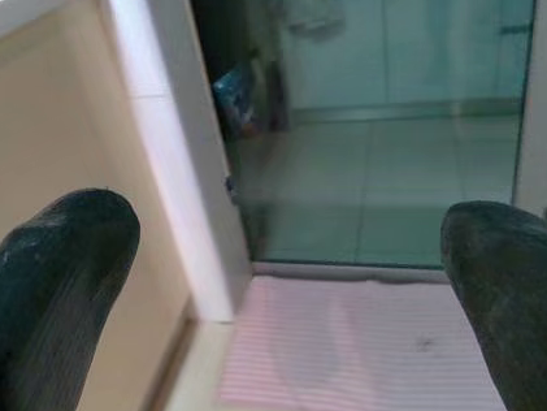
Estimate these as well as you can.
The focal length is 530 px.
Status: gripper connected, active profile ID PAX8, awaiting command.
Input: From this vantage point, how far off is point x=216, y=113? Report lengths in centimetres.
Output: 105.3
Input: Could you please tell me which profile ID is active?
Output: The active profile ID is PAX8.
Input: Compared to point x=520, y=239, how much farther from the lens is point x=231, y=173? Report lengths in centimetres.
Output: 105.2
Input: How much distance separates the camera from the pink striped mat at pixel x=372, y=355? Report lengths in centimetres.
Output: 100.7
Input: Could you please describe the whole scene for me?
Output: The camera looks down towards a glass door in a pale frame, with a pink striped mat on the floor in front of it. Through the glass there is a tiled floor and pale panels that look like cabinets. Two dark gripper fingers reach in from the left and right, and a beige surface is on the left.
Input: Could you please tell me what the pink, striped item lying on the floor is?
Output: A floor mat
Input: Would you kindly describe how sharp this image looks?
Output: Somewhat blurry and soft
